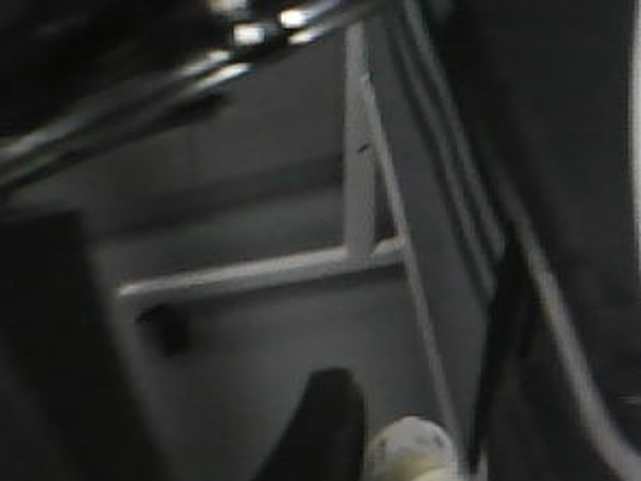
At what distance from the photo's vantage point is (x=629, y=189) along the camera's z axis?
0.131m

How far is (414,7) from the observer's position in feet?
0.451

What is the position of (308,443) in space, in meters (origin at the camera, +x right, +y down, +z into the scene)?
(-0.001, 0.018, 0.097)

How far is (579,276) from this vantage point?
0.444 feet

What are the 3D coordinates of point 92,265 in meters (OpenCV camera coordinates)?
(-0.027, 0.003, 0.129)

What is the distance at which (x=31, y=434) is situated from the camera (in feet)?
0.410

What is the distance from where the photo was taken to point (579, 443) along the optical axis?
0.095m

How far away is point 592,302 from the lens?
0.137 meters

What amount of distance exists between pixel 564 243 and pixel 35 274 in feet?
0.209

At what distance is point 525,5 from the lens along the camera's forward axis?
0.124 metres

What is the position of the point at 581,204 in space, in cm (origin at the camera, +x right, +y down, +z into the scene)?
(3.3, -0.4, 13.1)

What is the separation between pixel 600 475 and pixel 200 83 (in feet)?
0.234

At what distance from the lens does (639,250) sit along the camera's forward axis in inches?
5.31

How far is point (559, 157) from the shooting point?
0.425 ft
